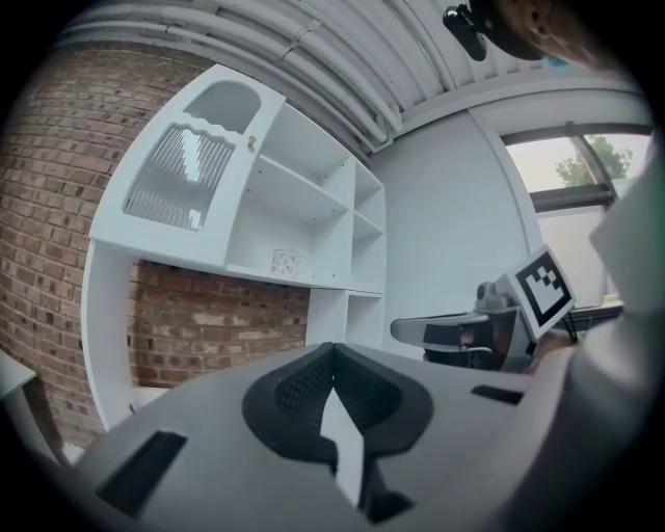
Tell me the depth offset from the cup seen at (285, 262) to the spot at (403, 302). The depth gap between the cup seen at (285, 262) and the farther spot at (403, 302) is 35.8 centimetres.
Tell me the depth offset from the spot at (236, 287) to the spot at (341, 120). The depth gap between the spot at (236, 287) and the farther spot at (341, 120) is 37.0 centimetres.
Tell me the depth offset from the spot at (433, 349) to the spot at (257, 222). The depth gap between the spot at (433, 349) and the farther spot at (257, 222) is 46.4 centimetres.
